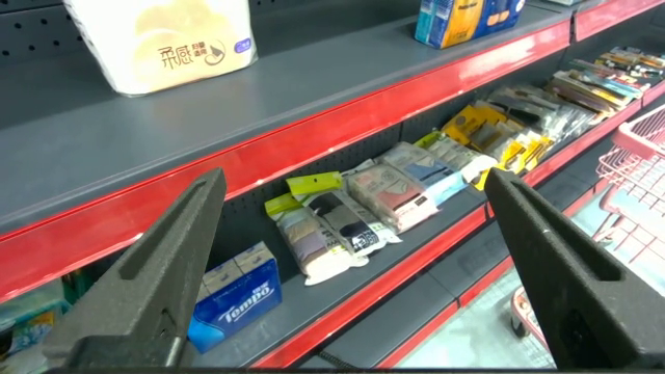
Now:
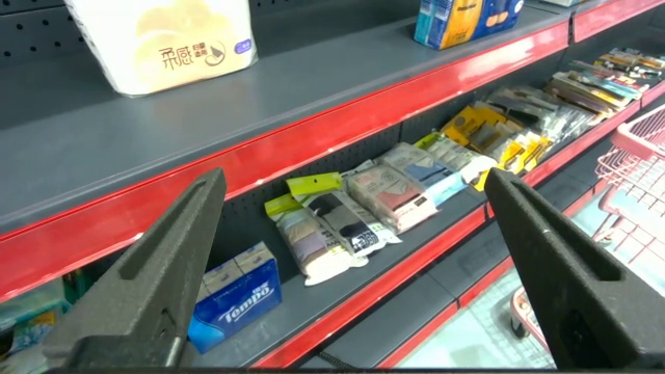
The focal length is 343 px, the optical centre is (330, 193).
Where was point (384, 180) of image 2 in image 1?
[385, 179]
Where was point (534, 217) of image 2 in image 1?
on the gripper
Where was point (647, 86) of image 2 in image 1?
[649, 85]
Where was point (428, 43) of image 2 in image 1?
[429, 42]
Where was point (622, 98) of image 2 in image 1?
[624, 97]
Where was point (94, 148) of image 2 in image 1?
[92, 147]
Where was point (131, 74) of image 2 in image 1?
[130, 73]
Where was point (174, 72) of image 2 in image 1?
[173, 71]
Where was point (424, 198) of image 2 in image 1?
[424, 198]
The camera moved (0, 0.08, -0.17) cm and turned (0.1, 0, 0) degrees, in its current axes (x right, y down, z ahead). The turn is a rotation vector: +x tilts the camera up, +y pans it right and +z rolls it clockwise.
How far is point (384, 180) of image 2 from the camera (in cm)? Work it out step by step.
Match in image 1: (385, 179)
Lens distortion: small
Corrected for the turn = (385, 179) rotated by (-0.1, 0, 0) degrees = (385, 180)
Shift in x = 385 - 384 = 1 px, too small to triangulate
Depth ≈ 80.5 cm
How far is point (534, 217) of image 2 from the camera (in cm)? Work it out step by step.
Match in image 1: it moves with the camera, so can't triangulate
Depth ≈ 10.3 cm
